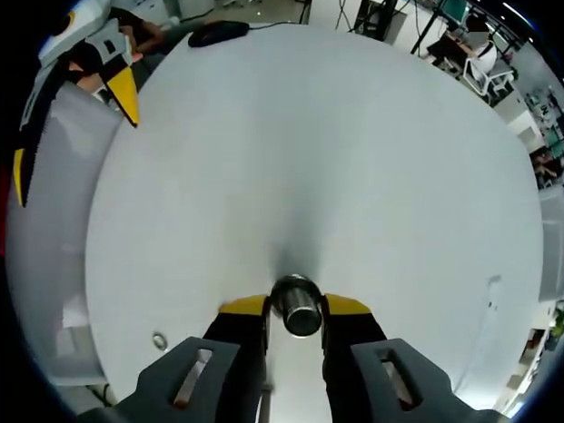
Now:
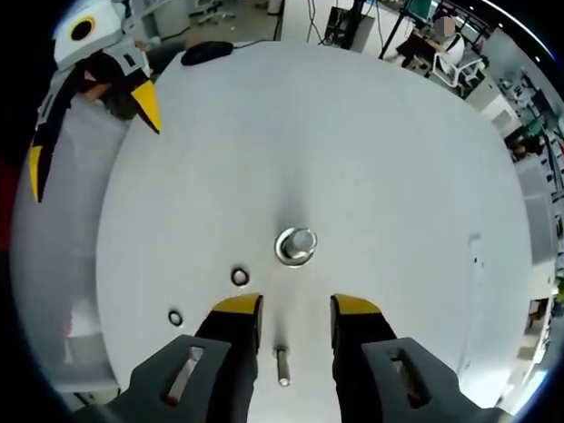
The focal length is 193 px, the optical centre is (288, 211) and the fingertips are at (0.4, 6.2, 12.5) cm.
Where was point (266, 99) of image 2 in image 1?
[281, 90]
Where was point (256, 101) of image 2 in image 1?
[268, 91]
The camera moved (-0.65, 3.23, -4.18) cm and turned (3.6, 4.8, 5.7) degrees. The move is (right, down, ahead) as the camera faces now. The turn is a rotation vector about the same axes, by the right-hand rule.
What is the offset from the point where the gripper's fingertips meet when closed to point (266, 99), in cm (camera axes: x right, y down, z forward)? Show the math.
In image 1: (281, 90)
Lens distortion: too large to triangulate
Estimated depth ≈ 24.5 cm
Right of the camera ≈ -3.2 cm
Down from the camera ≈ -16.3 cm
From the fingertips = (right, down, depth) − fingertips = (-3.2, -16.3, 24.5) − (0.4, 6.2, 12.5) = (-3.6, -22.5, 12.0) cm
Between the fingers? no
